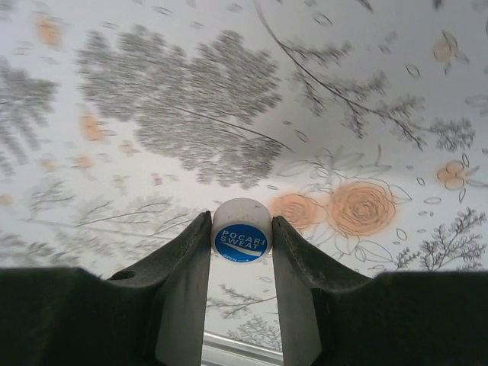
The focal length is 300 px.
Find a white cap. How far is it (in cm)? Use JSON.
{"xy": [241, 238], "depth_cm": 13.5}
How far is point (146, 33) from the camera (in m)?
0.162
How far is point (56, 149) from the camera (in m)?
0.206
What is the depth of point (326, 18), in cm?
14.4
